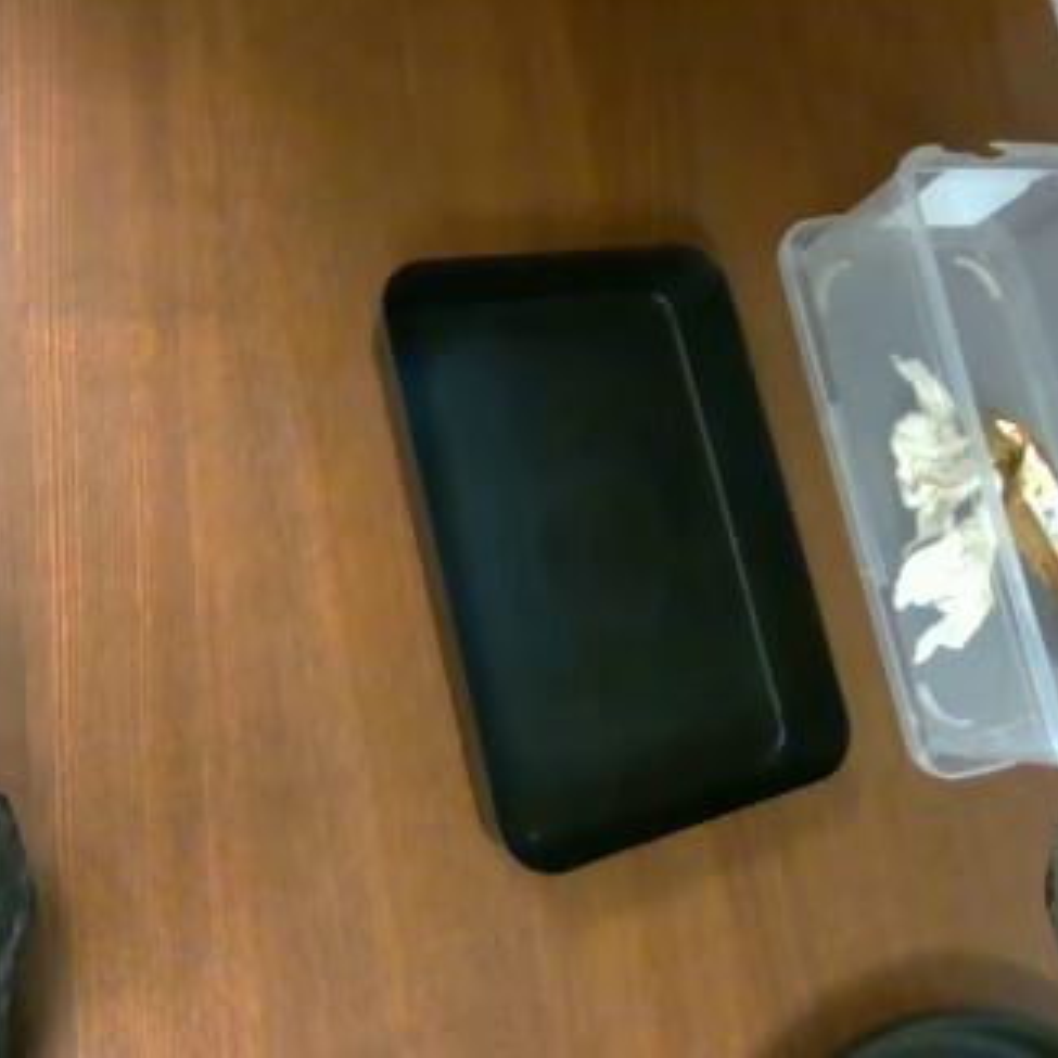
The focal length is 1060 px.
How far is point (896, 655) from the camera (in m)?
0.567
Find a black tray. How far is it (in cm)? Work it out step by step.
Pixel: (629, 616)
Opposite edges: (529, 260), (684, 825)
Apparent span = √((684 − 529)² + (825 − 260)²) = 586 px
True span ≈ 28.0 cm
Distance from the camera = focal length × true span / apparent span = 1060 × 28.0 / 586 = 50.6 cm
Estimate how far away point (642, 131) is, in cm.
59.0
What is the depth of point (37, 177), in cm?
44.8
